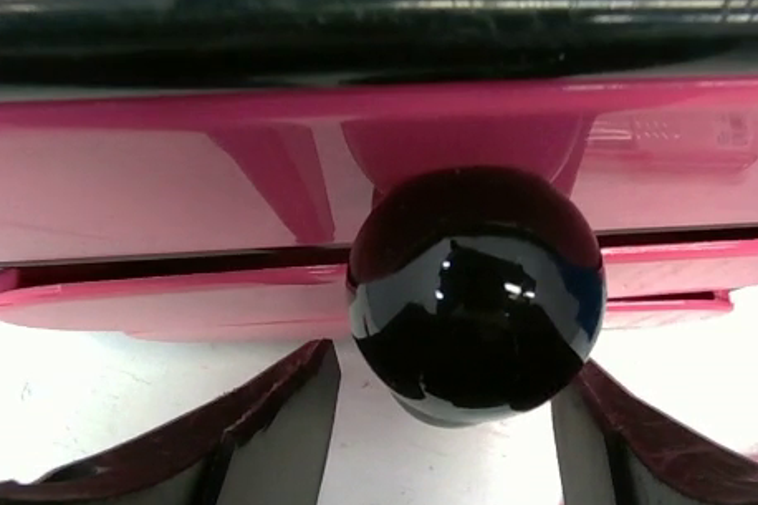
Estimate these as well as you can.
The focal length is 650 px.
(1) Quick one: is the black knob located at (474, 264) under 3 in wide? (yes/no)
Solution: Yes
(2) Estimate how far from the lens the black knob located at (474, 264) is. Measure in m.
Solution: 0.070
